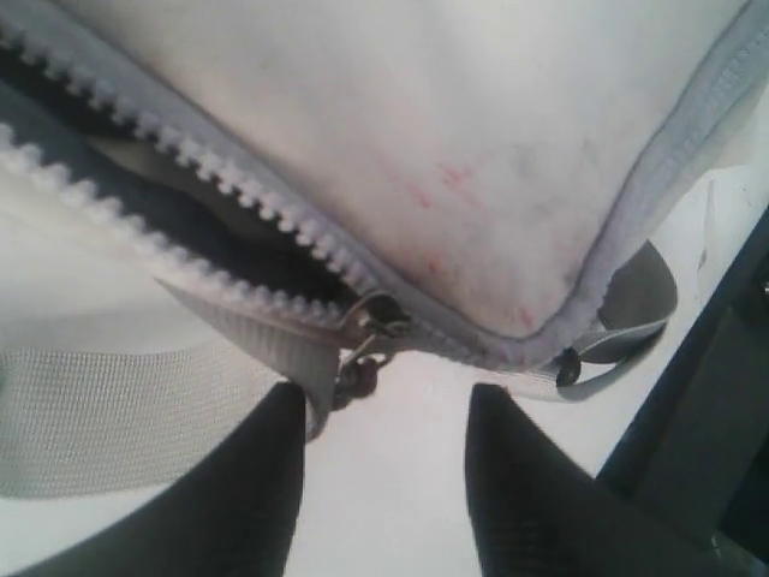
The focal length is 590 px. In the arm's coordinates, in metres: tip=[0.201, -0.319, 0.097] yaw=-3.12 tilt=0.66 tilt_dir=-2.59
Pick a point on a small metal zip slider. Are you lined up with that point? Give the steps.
Small metal zip slider: pixel (381, 322)
Going straight down, the gripper lands at: (253, 357)
Error right in the image ≈ -0.006 m (as if seen from straight overhead; perspective puts the point's pixel right of the landing spot)
Error up in the image ≈ 0.020 m
Image right, in the arm's axes = (cos(yaw), sin(yaw)) = (cos(-3.12), sin(-3.12)) = (-1.000, -0.022)
Image up, in the arm's axes = (-sin(yaw), cos(yaw)) = (0.022, -1.000)
Move = error right · image right + error up · image up = -0.006 · (-1.000, -0.022) + 0.020 · (0.022, -1.000) = (0.006, -0.020) m
Target = tip + move = (0.201, -0.319) + (0.006, -0.020) = (0.207, -0.339) m
Length of the move = √(0.006² + (-0.020)²) = 0.021 m
Lined up (within 0.02 m)? 0.021 ≥ 0.02, so no
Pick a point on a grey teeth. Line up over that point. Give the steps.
Grey teeth: pixel (221, 170)
Going straight down, the gripper lands at: (253, 357)
Error right in the image ≈ -0.035 m
Error up in the image ≈ 0.048 m
Image right, in the arm's axes = (cos(yaw), sin(yaw)) = (cos(-3.12), sin(-3.12)) = (-1.000, -0.022)
Image up, in the arm's axes = (-sin(yaw), cos(yaw)) = (0.022, -1.000)
Move = error right · image right + error up · image up = -0.035 · (-1.000, -0.022) + 0.048 · (0.022, -1.000) = (0.036, -0.047) m
Target = tip + move = (0.201, -0.319) + (0.036, -0.047) = (0.237, -0.366) m
Length of the move = √(0.036² + (-0.047)²) = 0.059 m
Lined up already (within 0.02 m)? 0.059 ≥ 0.02, so no
